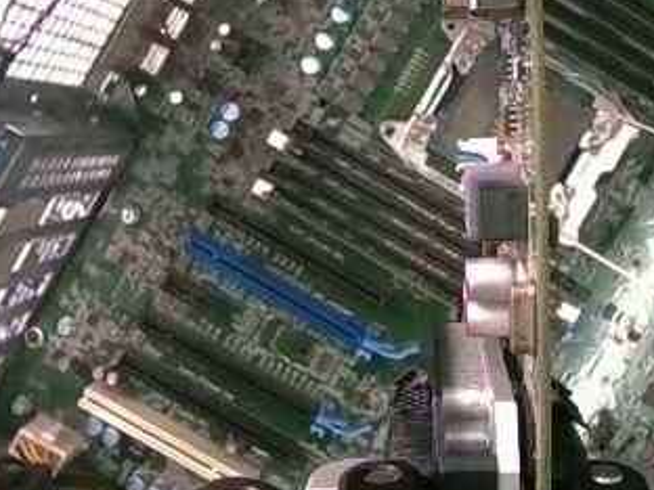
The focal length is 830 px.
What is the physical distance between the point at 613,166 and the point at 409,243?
0.097 m

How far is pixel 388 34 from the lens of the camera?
362 mm

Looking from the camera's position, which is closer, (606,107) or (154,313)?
(606,107)

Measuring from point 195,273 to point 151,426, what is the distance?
2.73 inches

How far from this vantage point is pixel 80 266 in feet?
1.302

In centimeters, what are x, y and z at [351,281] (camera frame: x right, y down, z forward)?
(1.2, 1.6, 37.2)

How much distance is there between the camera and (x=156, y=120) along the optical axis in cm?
38.4

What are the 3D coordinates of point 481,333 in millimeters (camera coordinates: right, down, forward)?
(26, 15, 140)

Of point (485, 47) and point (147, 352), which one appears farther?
point (147, 352)

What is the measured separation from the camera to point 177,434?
39.1cm

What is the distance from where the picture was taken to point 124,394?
397mm

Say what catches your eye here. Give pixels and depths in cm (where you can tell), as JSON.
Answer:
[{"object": "green motherboard", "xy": [256, 158], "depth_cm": 37.9}, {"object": "gpu", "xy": [520, 179]}]

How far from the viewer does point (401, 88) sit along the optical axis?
368mm

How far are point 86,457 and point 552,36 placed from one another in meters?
0.287

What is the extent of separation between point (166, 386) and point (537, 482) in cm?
29.5

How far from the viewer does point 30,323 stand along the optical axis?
15.81 inches

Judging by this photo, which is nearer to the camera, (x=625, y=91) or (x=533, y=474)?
(x=533, y=474)

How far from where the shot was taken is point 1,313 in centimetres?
35.7
